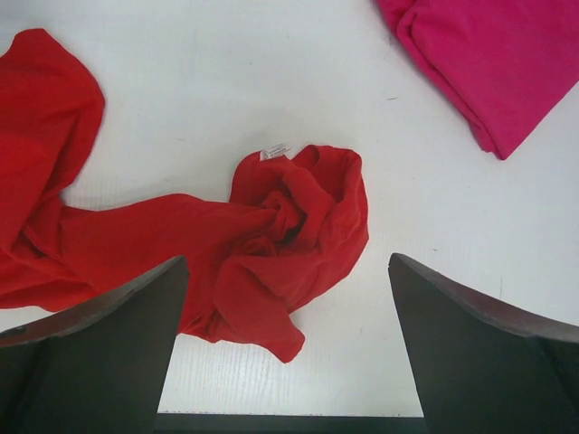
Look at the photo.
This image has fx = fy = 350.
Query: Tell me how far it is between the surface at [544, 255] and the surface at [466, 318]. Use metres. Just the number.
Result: 0.412
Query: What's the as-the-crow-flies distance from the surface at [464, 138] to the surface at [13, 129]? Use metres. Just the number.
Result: 0.449
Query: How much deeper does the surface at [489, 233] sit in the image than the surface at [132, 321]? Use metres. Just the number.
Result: 0.300
